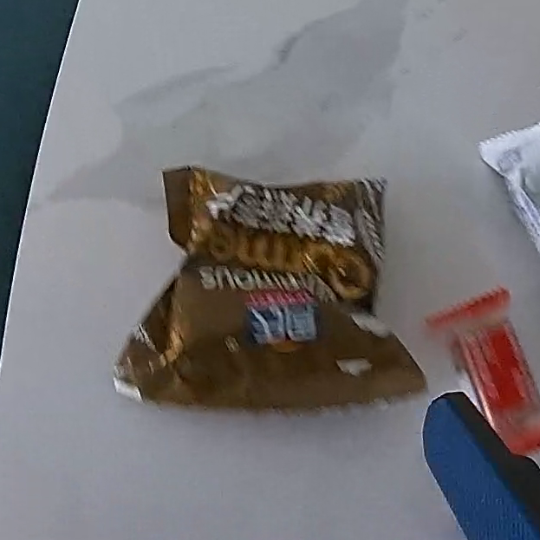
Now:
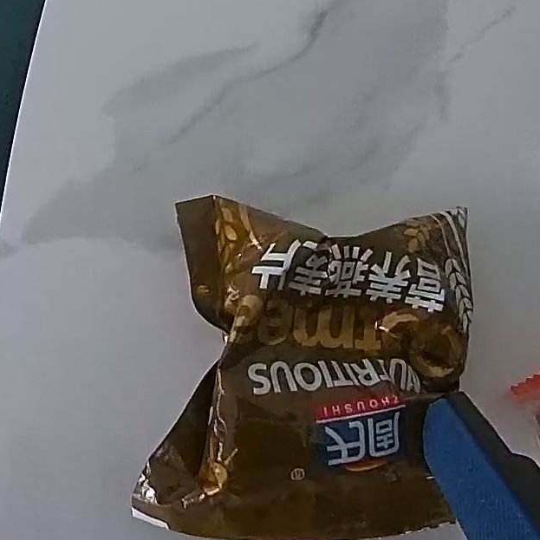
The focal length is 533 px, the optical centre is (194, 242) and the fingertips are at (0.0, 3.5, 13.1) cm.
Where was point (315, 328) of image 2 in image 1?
[254, 251]
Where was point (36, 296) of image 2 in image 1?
[56, 240]
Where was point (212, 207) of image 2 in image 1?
[189, 173]
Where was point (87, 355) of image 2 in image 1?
[90, 279]
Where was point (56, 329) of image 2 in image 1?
[69, 262]
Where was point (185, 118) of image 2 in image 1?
[177, 116]
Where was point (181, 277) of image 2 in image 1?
[162, 221]
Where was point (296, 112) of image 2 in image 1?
[263, 112]
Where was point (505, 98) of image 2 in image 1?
[443, 103]
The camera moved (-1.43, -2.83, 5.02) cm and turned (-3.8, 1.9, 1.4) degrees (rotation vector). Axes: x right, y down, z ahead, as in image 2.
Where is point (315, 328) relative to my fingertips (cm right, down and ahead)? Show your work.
Match in image 1: (254, 251)
Lens distortion: small
Corrected for the turn = (254, 251) rotated by (3.8, -1.9, -1.4) degrees = (236, 214)
Shift in y = 214 − 328 = -114 px
Pixels from centre = 214 − 242 = -28 px
Depth = (focal length × move down − pixels from centre × move ahead) ÷ shift = (533 × (-2.83) − (-28) × 5.02) ÷ (-114) = (-1508.39 − (-140.56)) ÷ (-114) = -1367.83 ÷ (-114) = 12.0 cm
Right of the camera = (x − centre x) × depth ÷ focal length = (315 − 194) × 12.0 ÷ 533 = 2.7 cm
Down from the camera = (y − centre y) × depth ÷ focal length = (328 − 242) × 12.0 ÷ 533 = 1.9 cm
Offset = (right, down, depth) − fingertips = (2.7, 1.9, 12.0) − (0.0, 3.5, 13.1) = (2.7, -1.6, -1.1) cm
Between the fingers? maybe
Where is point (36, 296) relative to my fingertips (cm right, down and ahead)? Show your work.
Match in image 1: (56, 240)
Lens distortion: small
Corrected for the turn = (56, 240) rotated by (3.8, -1.9, -1.4) degrees = (36, 208)
Shift in y = 208 − 296 = -88 px
Pixels from centre = 208 − 242 = -34 px
Depth = (focal length × move down − pixels from centre × move ahead) ÷ shift = (533 × (-2.83) − (-34) × 5.02) ÷ (-88) = (-1508.39 − (-170.68)) ÷ (-88) = -1337.71 ÷ (-88) = 15.2 cm
Right of the camera = (x − centre x) × depth ÷ focal length = (36 − 194) × 15.2 ÷ 533 = -4.5 cm
Down from the camera = (y − centre y) × depth ÷ focal length = (296 − 242) × 15.2 ÷ 533 = 1.5 cm
Offset = (right, down, depth) − fingertips = (-4.5, 1.5, 15.2) − (0.0, 3.5, 13.1) = (-4.5, -2.0, 2.1) cm
Between the fingers? no
